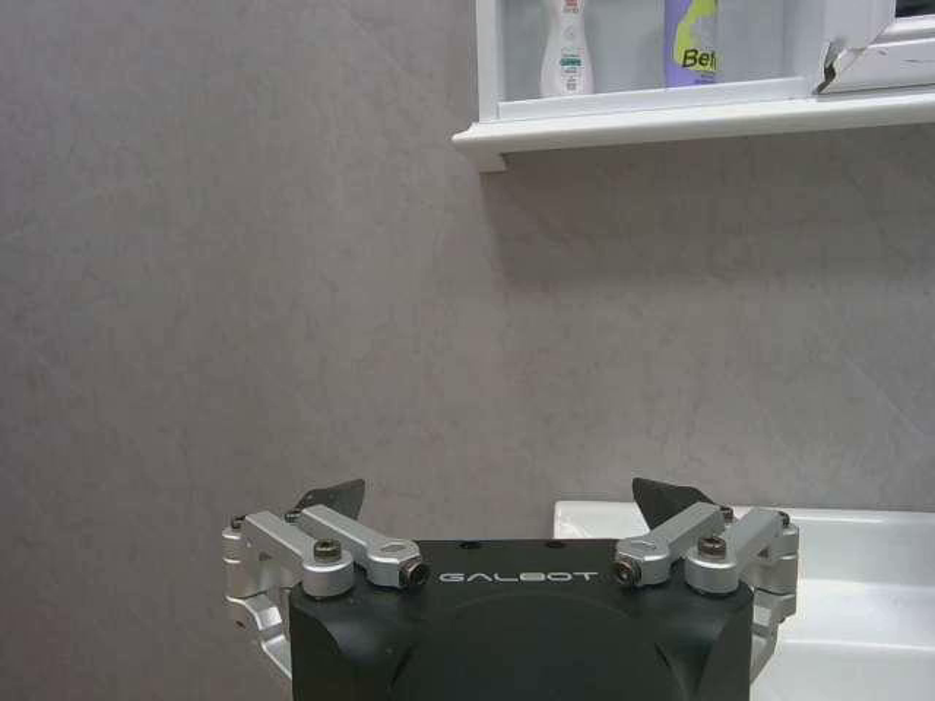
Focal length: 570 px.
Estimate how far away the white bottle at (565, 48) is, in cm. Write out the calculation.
Physical size ≈ 3.7 cm
Edges: (547, 48), (588, 48)
Size in pixels = 588 - 547 = 41 px
Distance = focal length * physical size / size in pixels = 570 * 3.7 / 41 = 51.4 cm
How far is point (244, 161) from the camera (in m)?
0.662
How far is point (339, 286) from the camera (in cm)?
66.1
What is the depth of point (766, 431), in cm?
59.5
